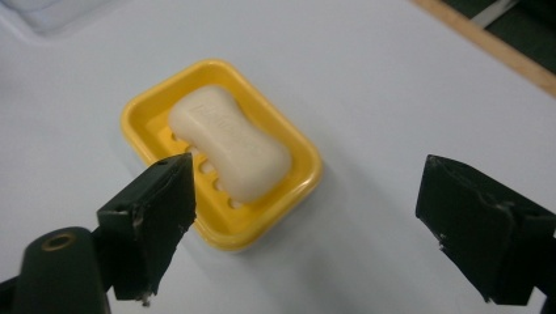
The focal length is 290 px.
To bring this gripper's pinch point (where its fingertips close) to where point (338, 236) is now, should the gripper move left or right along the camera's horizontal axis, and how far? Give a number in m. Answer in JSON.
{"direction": "right", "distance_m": 0.036}

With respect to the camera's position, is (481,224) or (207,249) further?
(207,249)

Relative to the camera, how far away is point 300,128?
0.797 feet

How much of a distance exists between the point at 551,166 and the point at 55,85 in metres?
0.43

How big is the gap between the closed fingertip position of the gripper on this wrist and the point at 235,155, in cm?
7.8

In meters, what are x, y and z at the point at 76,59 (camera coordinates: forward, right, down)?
(0.255, -0.181, -0.088)

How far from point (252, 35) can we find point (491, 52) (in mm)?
274

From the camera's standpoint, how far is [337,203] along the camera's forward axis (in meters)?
0.22

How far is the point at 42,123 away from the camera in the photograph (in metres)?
0.23

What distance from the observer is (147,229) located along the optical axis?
0.07m

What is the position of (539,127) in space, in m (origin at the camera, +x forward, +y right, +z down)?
(0.265, 0.245, -0.027)

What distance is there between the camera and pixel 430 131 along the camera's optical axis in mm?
253

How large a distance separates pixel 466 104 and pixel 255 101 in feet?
0.68

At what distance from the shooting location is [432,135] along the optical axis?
0.25 m

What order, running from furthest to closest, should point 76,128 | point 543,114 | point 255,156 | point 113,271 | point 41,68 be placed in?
point 543,114 → point 41,68 → point 76,128 → point 255,156 → point 113,271

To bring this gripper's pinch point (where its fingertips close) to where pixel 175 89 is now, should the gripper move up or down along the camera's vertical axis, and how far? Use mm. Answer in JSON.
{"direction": "up", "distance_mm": 57}

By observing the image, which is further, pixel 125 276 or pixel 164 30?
pixel 164 30

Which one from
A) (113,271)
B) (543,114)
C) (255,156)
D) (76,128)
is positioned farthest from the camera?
(543,114)

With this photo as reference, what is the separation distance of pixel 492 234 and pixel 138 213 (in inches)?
3.19

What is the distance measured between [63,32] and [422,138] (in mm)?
345

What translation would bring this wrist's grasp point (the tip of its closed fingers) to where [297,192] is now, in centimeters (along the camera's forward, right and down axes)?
(6.8, 0.3, 1.6)

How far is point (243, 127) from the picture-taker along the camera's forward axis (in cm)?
19.0

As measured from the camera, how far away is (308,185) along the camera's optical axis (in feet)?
0.60

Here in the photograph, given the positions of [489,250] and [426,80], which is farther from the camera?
[426,80]

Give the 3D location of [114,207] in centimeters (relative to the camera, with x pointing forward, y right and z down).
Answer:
(6.3, -3.6, 1.1)

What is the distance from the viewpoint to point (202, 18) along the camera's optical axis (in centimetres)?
29.0

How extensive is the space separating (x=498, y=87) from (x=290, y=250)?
0.869ft
